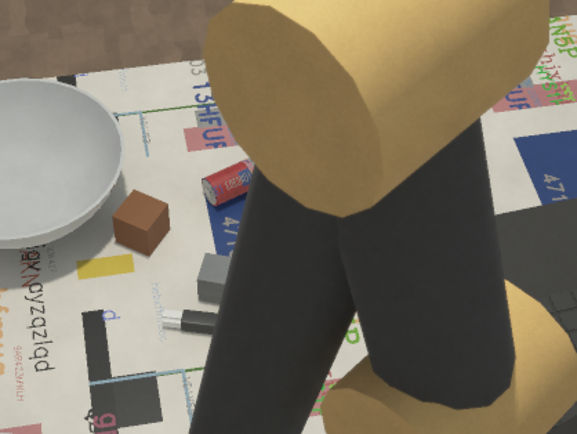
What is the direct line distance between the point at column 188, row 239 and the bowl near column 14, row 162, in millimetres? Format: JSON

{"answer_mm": 176}

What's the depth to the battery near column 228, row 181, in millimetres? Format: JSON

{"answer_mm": 1026}

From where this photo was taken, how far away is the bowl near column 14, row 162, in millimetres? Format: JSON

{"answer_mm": 1060}

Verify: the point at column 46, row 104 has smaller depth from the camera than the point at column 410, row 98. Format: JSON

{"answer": false}

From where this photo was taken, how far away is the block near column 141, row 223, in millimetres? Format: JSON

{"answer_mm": 982}

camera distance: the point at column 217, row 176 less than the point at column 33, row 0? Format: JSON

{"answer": true}

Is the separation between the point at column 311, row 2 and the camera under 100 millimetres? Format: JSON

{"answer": false}

